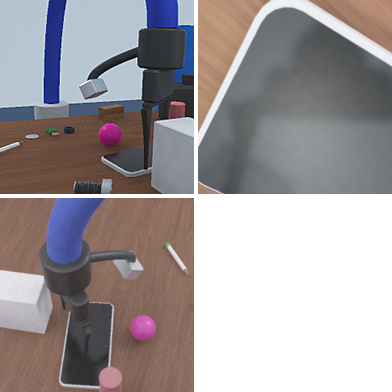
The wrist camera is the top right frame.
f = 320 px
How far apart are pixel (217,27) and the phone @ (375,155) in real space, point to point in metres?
0.06 m.

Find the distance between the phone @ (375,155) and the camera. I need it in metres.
0.11 m.

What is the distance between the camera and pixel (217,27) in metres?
0.10 m.

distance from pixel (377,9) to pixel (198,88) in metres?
0.06 m.

